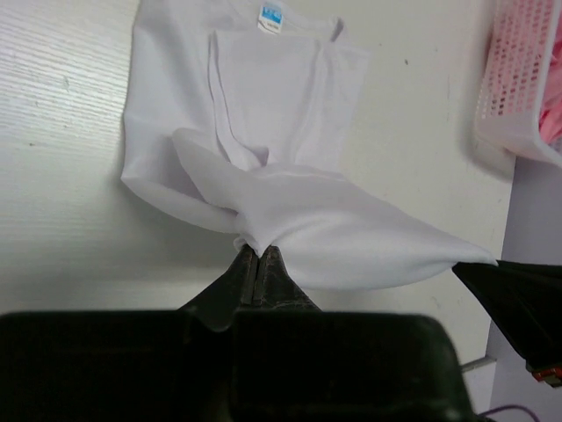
From the camera's point of view, how much farther is pixel (456,221) than pixel (136,234)?
approx. 11.4 inches

How much farther away does pixel (455,316) sit than pixel (436,121)?
approx. 4.0 inches

Distance between pixel (241,50) and pixel (436,121) please
approx. 13.2 inches

How far off is pixel (241,50) from whoever took this picture?
approx. 12.8 inches

